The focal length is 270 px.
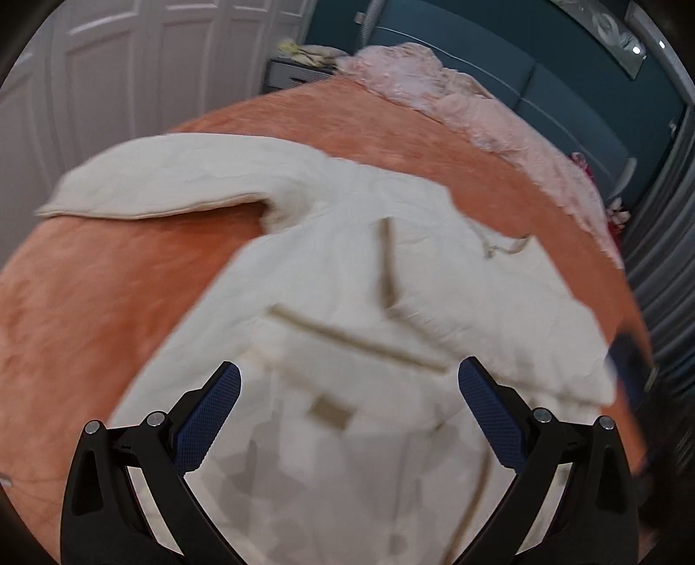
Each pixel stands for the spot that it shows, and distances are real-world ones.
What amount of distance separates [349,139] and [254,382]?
1.547 ft

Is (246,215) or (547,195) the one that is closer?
(246,215)

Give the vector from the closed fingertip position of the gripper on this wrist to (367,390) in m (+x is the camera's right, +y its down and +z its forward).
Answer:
(0.014, 0.036, 0.037)

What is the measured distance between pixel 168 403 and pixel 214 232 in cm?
16.3

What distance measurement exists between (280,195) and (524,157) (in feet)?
3.757

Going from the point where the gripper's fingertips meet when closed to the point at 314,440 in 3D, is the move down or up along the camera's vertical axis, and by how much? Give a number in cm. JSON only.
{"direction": "down", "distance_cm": 5.7}

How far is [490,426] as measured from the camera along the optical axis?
73 millimetres

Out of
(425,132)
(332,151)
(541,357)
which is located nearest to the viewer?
(541,357)

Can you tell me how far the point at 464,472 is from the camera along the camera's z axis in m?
0.146

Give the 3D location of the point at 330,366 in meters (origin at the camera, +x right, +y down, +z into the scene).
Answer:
(-0.011, 0.055, 0.171)

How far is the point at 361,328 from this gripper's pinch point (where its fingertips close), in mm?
69

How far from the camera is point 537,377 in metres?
0.222

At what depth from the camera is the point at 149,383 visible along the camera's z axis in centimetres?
12.1

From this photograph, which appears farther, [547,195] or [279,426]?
[547,195]

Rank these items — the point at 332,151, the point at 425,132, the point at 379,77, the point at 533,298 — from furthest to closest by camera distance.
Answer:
the point at 379,77 → the point at 425,132 → the point at 332,151 → the point at 533,298

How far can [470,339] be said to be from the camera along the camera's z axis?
8.94 inches

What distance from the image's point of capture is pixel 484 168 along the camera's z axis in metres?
0.680

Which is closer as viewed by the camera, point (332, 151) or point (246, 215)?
point (246, 215)

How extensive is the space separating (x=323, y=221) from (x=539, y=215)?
2.339 feet

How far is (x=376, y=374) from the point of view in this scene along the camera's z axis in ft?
0.584

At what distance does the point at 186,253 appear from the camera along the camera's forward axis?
0.208m

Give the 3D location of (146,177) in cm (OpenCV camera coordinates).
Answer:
(-22.3, -11.8, 22.0)

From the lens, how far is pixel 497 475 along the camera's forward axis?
14.6 cm

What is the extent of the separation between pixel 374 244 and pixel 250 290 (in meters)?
0.128

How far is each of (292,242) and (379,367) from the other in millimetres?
123

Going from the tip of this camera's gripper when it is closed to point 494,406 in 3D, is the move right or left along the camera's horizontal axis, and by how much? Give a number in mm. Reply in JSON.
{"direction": "right", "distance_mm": 50}

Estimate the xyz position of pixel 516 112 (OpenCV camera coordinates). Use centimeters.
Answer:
(94.8, -95.1, 103.8)
